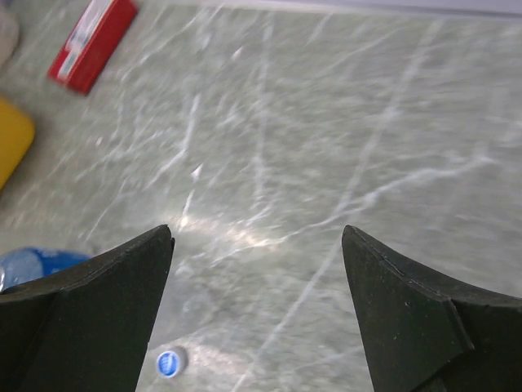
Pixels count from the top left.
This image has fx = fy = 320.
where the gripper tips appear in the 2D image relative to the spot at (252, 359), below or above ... above
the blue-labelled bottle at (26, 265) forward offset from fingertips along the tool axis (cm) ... 4
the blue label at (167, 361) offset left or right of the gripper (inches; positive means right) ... -4
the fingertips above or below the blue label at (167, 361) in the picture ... above
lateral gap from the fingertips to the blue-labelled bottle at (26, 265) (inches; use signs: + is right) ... -8
